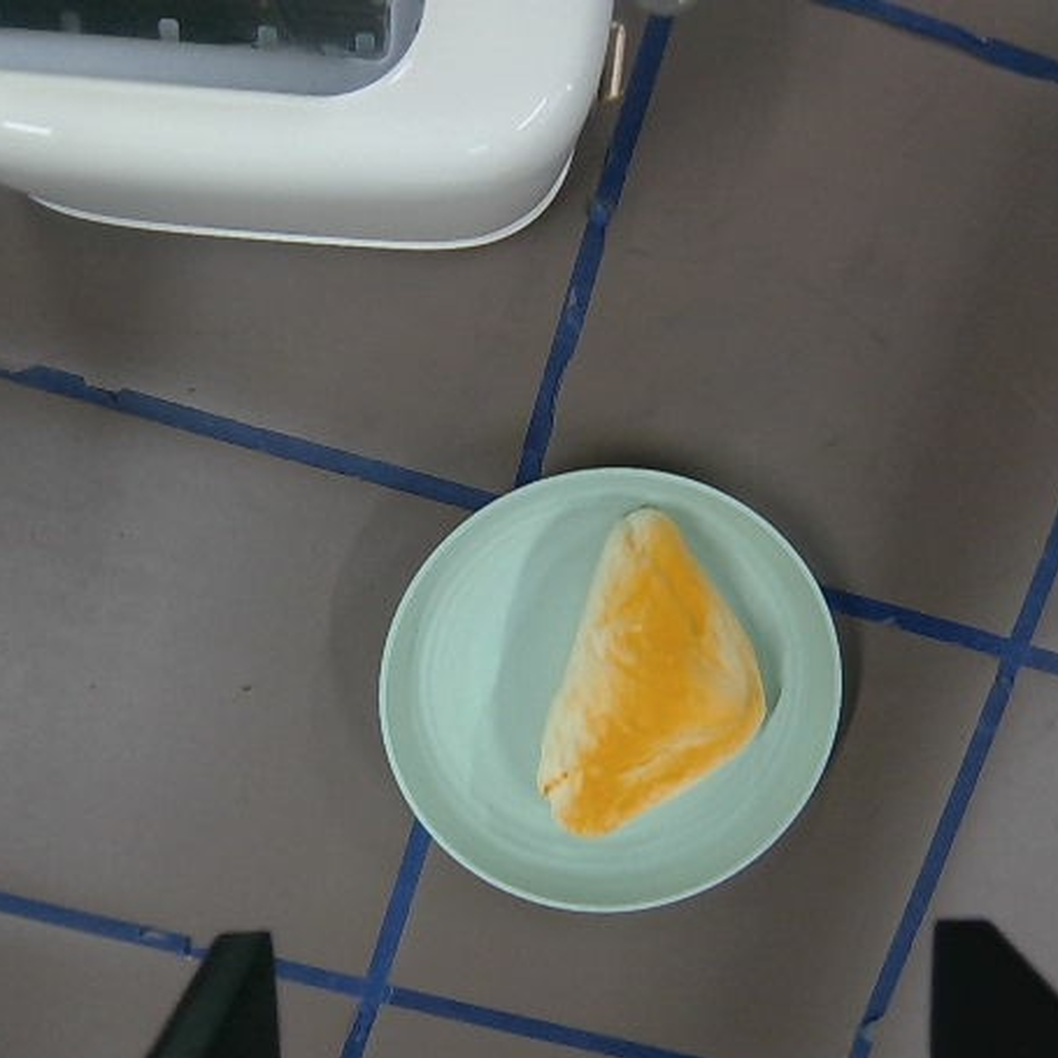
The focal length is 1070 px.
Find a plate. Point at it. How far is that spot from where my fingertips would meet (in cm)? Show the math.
Where the fingertips would meet: pixel (598, 955), depth ≈ 16.0 cm
Plate: pixel (482, 628), depth ≈ 47.3 cm
Forward = object depth − fingertip depth = 47.3 − 16.0 = 31.3 cm
Right of the fingertips ≈ -3.0 cm
Down from the fingertips ≈ -2.6 cm
Distance = √(forward² + right² + down²) = √(31.3² + (-3.0)² + (-2.6)²) = 31.6 cm
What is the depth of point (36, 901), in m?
0.493
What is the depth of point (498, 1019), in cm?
51.5
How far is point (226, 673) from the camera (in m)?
0.478
